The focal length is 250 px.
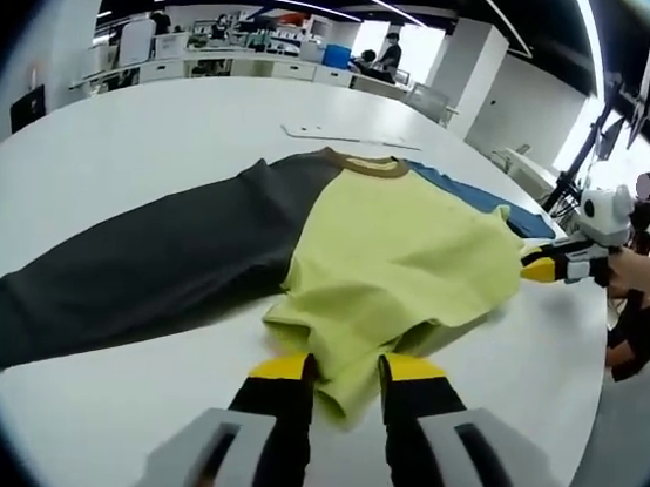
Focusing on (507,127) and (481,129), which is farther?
(481,129)

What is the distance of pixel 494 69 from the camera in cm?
277.2

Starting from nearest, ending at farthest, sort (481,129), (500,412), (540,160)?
(500,412), (540,160), (481,129)

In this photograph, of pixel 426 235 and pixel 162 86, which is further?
pixel 162 86

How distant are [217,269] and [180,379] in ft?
0.241

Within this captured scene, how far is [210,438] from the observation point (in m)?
0.048

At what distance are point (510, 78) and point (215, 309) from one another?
5677 mm

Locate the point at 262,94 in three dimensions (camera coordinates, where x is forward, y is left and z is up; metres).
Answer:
(0.518, 0.161, 0.366)

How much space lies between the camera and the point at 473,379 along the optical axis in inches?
5.21

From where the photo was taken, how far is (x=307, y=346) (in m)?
0.121

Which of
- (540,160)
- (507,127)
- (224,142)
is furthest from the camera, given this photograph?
(507,127)

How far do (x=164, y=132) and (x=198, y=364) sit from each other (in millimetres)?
337

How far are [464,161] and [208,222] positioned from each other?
23.43 inches

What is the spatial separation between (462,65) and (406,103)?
1.972 meters

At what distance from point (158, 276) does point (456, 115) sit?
4520 mm

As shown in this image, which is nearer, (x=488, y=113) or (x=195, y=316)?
(x=195, y=316)

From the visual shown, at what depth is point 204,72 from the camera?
3.212 meters

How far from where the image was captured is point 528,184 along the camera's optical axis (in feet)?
5.411

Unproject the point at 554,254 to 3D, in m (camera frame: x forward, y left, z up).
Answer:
(0.203, -0.276, -0.010)

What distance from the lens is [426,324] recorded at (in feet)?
0.456

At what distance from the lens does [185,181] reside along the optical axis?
21.3 centimetres

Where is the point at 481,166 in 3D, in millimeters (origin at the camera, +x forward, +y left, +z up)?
(569, -434, 223)

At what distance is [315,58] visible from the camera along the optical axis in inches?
82.86
